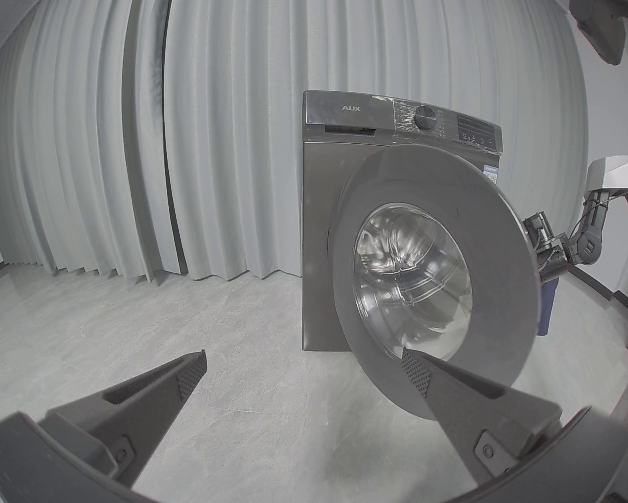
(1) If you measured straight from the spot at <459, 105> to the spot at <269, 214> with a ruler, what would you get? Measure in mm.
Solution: ~1274 millimetres
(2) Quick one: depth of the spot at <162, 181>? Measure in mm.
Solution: ~889 millimetres
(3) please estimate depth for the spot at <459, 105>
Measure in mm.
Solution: ~893 millimetres
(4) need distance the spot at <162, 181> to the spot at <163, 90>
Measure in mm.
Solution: ~489 millimetres
